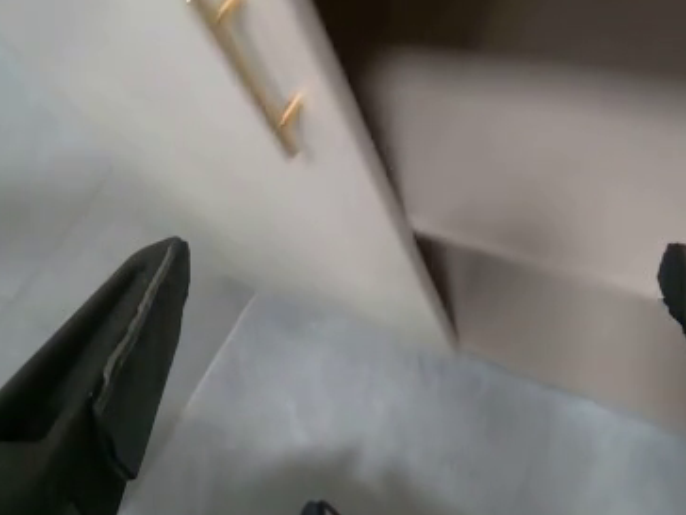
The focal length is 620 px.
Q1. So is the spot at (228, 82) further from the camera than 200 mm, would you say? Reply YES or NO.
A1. YES

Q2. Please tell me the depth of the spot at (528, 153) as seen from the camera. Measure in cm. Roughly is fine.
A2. Relative to the camera, the spot at (528, 153) sits at a depth of 60 cm.

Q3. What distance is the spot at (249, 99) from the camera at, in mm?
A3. The estimated depth of the spot at (249, 99) from the camera is 434 mm.

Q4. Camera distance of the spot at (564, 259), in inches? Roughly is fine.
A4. The camera is separated from the spot at (564, 259) by 21 in.

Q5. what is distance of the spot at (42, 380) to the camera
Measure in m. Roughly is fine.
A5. The estimated depth of the spot at (42, 380) from the camera is 0.09 m.

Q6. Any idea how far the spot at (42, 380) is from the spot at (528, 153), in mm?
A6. The straight-line distance between the spot at (42, 380) and the spot at (528, 153) is 569 mm.

